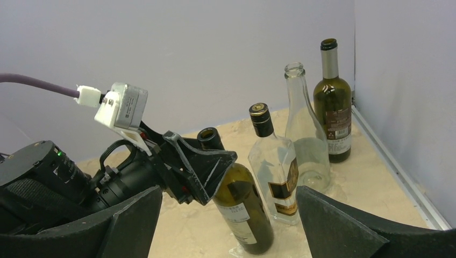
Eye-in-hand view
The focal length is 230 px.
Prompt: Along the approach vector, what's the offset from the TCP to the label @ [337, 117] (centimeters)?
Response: 28.8 cm

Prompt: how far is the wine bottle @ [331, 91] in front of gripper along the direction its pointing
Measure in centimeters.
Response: 30.4 cm

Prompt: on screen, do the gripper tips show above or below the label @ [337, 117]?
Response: below

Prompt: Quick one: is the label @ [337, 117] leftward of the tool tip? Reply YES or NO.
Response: NO

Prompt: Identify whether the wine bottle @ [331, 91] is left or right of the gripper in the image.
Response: right

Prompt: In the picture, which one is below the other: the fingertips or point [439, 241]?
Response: point [439, 241]

